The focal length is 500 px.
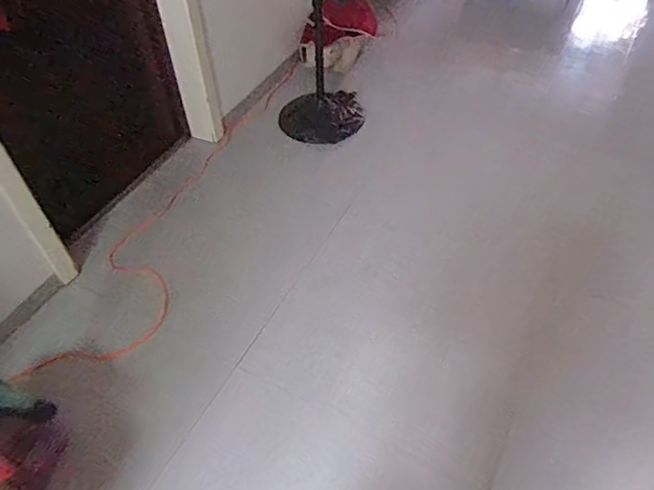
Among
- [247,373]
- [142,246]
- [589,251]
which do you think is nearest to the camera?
[247,373]

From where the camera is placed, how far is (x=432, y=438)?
1732 millimetres

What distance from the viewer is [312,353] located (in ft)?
5.89

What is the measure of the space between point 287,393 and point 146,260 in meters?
0.79

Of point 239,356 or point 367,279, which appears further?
point 367,279

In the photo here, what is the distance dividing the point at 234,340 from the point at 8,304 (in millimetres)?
847

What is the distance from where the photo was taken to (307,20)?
2595 mm

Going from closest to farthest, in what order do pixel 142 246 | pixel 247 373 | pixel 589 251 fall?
pixel 247 373 → pixel 142 246 → pixel 589 251

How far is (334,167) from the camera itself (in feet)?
8.80

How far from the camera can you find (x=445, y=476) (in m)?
1.73

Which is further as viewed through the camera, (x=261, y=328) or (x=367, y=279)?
(x=367, y=279)

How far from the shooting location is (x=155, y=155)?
228.5 cm

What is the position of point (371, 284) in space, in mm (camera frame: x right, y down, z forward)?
(180, 168, 2100)

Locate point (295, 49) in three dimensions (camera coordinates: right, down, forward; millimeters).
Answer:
(-175, -1054, 2710)

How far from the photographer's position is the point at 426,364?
1813mm

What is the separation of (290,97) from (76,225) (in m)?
1.27

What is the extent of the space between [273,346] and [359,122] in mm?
1344

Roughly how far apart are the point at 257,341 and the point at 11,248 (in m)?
0.95

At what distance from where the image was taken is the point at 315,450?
167.4cm

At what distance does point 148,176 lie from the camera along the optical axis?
2238mm

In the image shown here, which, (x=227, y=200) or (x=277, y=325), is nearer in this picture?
(x=277, y=325)

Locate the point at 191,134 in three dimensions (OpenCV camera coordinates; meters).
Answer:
(-0.678, -0.548, 2.432)

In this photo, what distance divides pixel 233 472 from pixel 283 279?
0.73m
